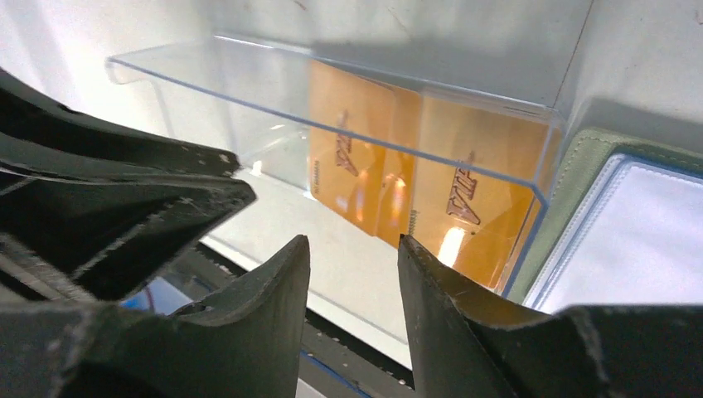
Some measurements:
[INFO] viewer distance to point (584,184): 142 mm
[INFO] point (26,186) depth: 124 mm
[INFO] nearer to lens (point (226,28) / point (607,74)): Point (607,74)
[INFO] distance from camera to point (618,214): 141 mm
[INFO] closest between point (386,293) and point (668,212): Point (668,212)
[INFO] 3D dist point (26,186) to point (607,74): 204 mm
